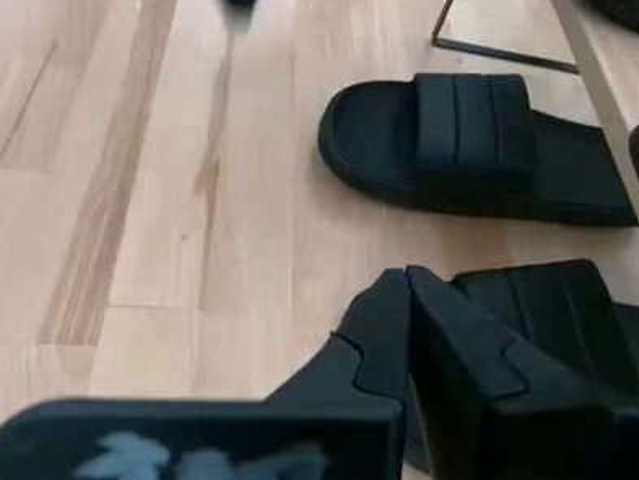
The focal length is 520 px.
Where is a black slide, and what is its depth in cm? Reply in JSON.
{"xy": [439, 142], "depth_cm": 31.4}
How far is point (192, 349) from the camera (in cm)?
26.5
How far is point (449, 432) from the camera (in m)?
0.073
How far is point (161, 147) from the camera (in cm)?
34.0
